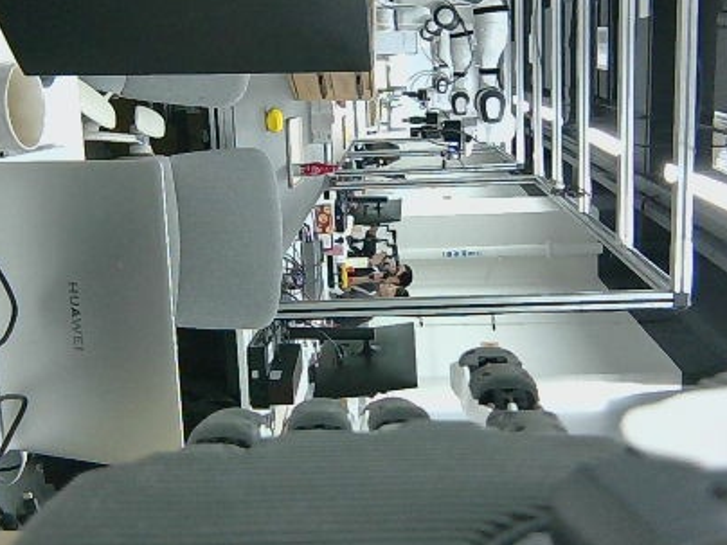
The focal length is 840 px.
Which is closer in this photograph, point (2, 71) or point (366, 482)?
point (366, 482)

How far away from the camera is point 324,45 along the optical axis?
0.70 m

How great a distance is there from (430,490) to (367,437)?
0.052 feet

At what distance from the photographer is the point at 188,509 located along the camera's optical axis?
0.10 m

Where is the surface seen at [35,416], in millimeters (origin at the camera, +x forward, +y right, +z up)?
(856, -336, -147)

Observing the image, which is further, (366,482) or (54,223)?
(54,223)

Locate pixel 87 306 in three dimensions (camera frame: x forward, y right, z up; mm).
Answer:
(820, -272, -34)

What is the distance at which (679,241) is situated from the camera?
2.00 metres

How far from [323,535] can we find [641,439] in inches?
3.48

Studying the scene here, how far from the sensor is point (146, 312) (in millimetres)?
808

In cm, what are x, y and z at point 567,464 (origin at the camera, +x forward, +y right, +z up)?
(10.1, 2.4, -2.3)

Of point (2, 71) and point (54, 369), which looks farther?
point (54, 369)

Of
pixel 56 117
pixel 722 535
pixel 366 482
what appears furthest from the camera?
pixel 56 117

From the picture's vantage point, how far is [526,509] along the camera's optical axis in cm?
9.1

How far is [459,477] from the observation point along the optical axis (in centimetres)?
9.6

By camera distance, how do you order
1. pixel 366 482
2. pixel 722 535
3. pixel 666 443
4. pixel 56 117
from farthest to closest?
pixel 56 117, pixel 666 443, pixel 366 482, pixel 722 535

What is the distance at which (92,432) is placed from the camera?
0.86 metres

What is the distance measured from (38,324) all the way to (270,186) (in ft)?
2.03

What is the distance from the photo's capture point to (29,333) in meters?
0.84

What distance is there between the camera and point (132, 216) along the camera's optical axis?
2.555 feet

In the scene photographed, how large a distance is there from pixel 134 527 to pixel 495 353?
11.3 cm

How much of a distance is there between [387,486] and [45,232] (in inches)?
30.57
